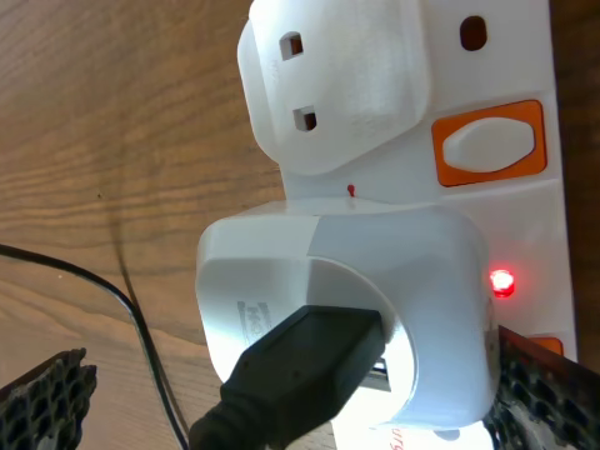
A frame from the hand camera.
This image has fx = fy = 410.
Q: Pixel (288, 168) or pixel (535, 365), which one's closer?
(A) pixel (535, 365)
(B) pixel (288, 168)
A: (A)
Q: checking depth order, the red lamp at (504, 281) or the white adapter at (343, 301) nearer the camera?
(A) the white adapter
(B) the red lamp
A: (A)
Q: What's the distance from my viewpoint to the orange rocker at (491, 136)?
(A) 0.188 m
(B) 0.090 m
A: (B)
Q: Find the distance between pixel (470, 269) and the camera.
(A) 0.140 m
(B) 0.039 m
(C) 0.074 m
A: (C)
